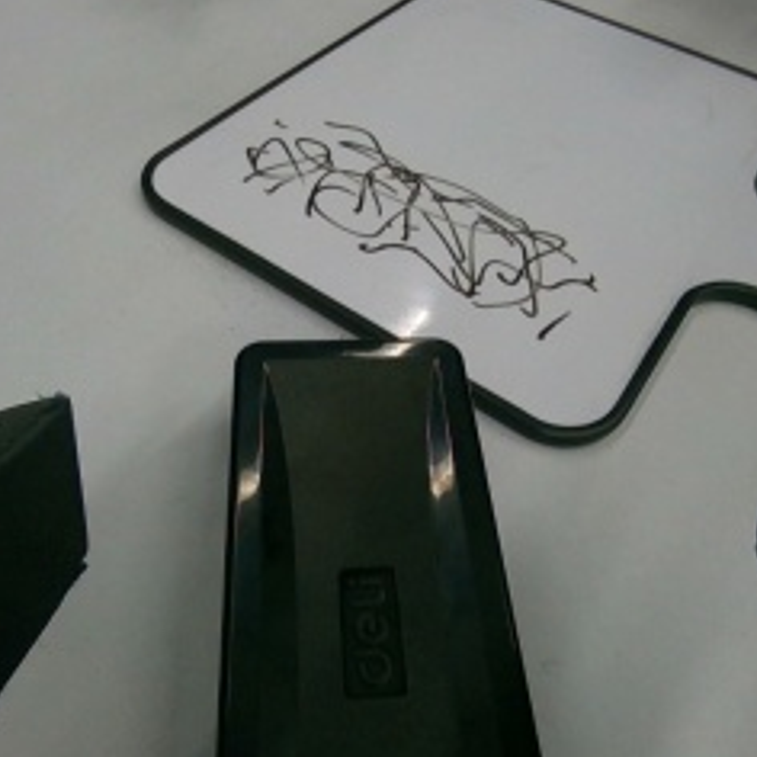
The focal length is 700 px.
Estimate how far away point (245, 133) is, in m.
0.24
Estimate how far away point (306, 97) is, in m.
0.25
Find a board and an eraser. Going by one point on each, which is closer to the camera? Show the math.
Board: pixel (578, 136), depth ≈ 24.5 cm
Eraser: pixel (370, 553), depth ≈ 12.5 cm
Compare the depths: 12.5 < 24.5
Closer to the camera: eraser
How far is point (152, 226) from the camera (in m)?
0.21
